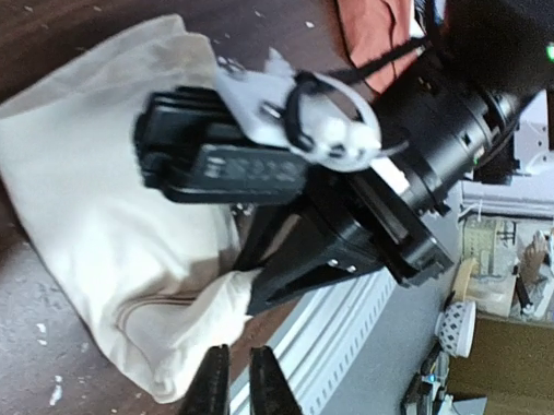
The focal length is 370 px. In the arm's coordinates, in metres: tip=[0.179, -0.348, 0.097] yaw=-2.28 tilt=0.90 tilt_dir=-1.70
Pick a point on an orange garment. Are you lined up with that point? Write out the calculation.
Orange garment: at (388, 16)
Spot straight below the gripper: (108, 290)
Gap right in the picture ≈ 0.319 m
Gap up in the picture ≈ 0.234 m
Picture right, in the arm's axes = (cos(yaw), sin(yaw)) = (cos(-2.28), sin(-2.28)) = (-0.651, -0.759)
Picture up, in the arm's axes = (-sin(yaw), cos(yaw)) = (0.759, -0.651)
Move = gap right · picture right + gap up · picture up = 0.319 · (-0.651, -0.759) + 0.234 · (0.759, -0.651) = (-0.030, -0.394) m
Target = tip + move = (0.179, -0.348) + (-0.030, -0.394) = (0.149, -0.742) m
Length of the move = √((-0.030)² + (-0.394)²) = 0.395 m
Lined up (within 0.02 m)? 0.395 ≥ 0.02, so no
